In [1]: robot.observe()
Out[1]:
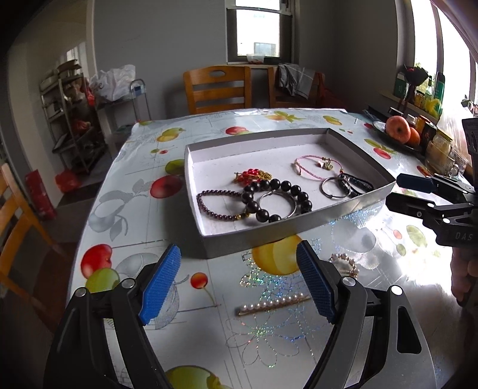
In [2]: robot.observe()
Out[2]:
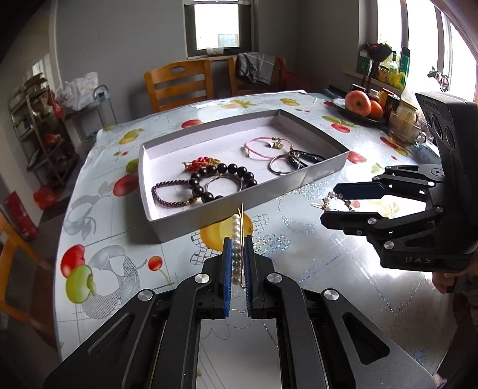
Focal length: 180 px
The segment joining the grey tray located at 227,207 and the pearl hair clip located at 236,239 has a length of 3in.
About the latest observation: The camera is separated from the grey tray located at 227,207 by 8in.
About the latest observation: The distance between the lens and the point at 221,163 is 11in.
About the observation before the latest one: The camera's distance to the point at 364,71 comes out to 32in.
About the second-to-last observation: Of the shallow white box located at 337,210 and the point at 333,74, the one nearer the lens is the shallow white box located at 337,210.
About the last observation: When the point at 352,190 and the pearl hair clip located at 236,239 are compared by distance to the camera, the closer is the pearl hair clip located at 236,239.
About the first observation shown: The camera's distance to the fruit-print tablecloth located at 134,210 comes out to 9in.
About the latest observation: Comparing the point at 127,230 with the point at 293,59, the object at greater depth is the point at 293,59.
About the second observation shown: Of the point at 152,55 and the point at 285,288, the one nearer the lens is the point at 285,288.
